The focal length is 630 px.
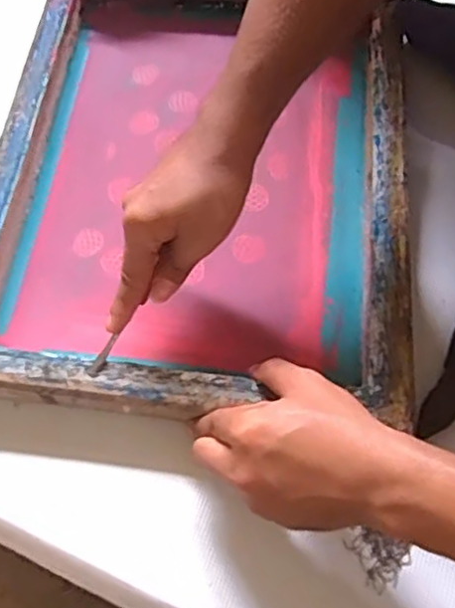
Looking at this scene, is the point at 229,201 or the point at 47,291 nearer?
the point at 229,201

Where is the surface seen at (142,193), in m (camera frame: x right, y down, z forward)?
(-0.058, -0.077, 0.424)

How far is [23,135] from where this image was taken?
0.54 meters

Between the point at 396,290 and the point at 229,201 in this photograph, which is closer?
the point at 229,201

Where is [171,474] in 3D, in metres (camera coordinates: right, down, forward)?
(-0.042, 0.119, 0.481)

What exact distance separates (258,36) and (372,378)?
0.25m

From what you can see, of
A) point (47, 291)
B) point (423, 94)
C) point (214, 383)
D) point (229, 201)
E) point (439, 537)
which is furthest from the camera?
point (423, 94)

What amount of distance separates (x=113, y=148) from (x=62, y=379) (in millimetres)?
230

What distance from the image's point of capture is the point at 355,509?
401mm

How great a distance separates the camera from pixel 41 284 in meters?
0.53

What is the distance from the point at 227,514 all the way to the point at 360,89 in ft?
1.29

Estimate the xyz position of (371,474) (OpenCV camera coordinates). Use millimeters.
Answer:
(82, 95, 391)

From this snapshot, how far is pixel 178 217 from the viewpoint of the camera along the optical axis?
1.373 ft

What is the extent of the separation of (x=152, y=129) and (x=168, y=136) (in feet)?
0.06

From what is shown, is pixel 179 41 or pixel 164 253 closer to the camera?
pixel 164 253

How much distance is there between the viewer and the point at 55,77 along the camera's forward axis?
57.4 centimetres

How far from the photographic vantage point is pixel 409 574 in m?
0.47

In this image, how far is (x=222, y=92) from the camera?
1.326 feet

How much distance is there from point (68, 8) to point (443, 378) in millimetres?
483

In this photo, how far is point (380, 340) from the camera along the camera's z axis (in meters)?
0.48

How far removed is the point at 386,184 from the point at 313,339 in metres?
0.14

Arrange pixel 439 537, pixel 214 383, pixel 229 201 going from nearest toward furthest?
pixel 439 537
pixel 229 201
pixel 214 383

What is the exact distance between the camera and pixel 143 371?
0.47 metres
